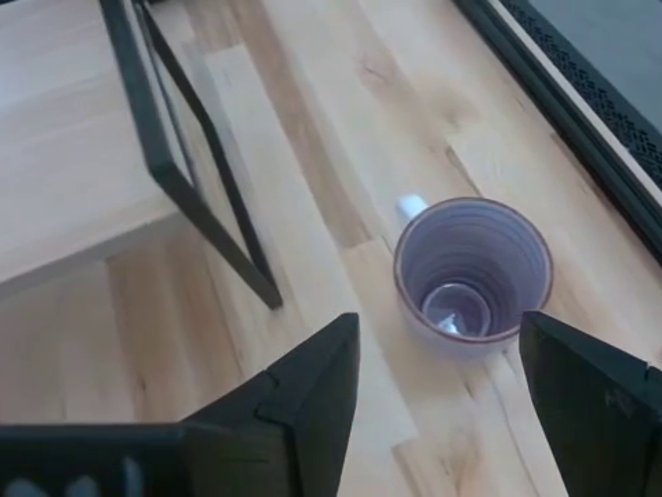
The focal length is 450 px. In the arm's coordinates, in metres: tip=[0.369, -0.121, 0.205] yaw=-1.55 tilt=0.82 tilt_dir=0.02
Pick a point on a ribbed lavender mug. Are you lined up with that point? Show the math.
Ribbed lavender mug: pixel (470, 257)
Going straight down, the gripper lands at: (412, 421)
Error right in the image ≈ 0.039 m
Error up in the image ≈ 0.099 m
Image right, in the arm's axes = (cos(yaw), sin(yaw)) = (cos(-1.55), sin(-1.55)) = (0.021, -1.000)
Image up, in the arm's axes = (-sin(yaw), cos(yaw)) = (1.000, 0.021)
Move = error right * image right + error up * image up = 0.039 * (0.021, -1.000) + 0.099 * (1.000, 0.021) = (0.100, -0.037) m
Target = tip + move = (0.369, -0.121) + (0.100, -0.037) = (0.469, -0.158) m
Distance to move = sqrt(0.100^2 + (-0.037)^2) = 0.107 m
Lined up (within 0.02 m)? 0.107 >= 0.02, so no
